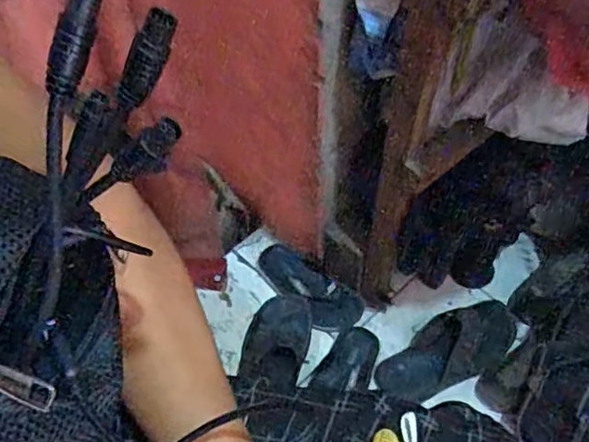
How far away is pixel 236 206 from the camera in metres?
1.092

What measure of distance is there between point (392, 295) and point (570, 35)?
1.742ft

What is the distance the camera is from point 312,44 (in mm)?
735

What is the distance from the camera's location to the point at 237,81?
882 millimetres

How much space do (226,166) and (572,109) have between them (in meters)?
0.548

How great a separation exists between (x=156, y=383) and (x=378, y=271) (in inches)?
26.04

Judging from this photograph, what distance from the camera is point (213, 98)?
0.932 meters

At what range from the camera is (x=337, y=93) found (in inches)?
31.16

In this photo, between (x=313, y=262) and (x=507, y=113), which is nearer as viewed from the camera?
(x=507, y=113)

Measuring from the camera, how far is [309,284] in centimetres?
100.5

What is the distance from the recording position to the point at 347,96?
0.785 meters

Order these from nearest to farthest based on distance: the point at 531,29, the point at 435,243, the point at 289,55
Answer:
the point at 531,29 → the point at 289,55 → the point at 435,243

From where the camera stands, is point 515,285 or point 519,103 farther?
point 515,285

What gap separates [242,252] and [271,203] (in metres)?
0.110

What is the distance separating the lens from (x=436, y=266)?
992 mm

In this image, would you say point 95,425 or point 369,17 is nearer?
point 95,425

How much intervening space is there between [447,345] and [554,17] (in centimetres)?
55.1

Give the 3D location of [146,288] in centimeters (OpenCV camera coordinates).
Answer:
(-9.6, 4.4, 38.8)

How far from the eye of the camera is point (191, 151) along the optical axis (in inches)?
41.18

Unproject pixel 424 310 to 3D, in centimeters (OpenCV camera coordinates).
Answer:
(22.1, 15.2, 100.2)

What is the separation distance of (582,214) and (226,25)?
0.565 metres

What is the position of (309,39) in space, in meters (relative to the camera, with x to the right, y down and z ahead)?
(0.017, -0.209, 0.723)

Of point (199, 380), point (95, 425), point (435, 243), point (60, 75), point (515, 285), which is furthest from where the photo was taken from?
point (515, 285)
